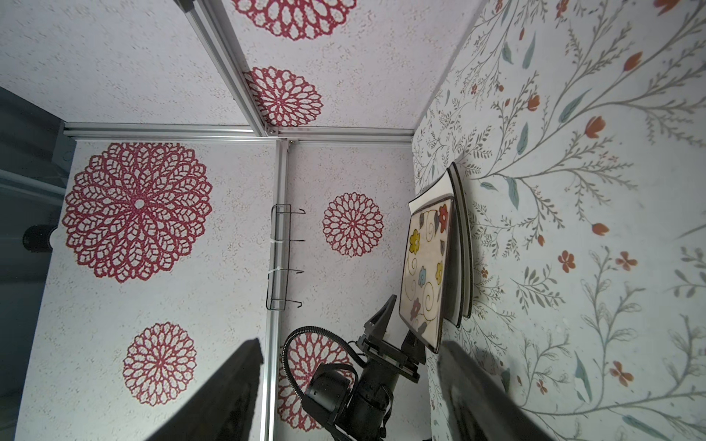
what's the forward distance to the flowered squarish plate at x=425, y=267 from the fingertips along the tool axis

Around 267 mm

The flowered squarish plate at x=425, y=267 - right of the hand or not?

Yes

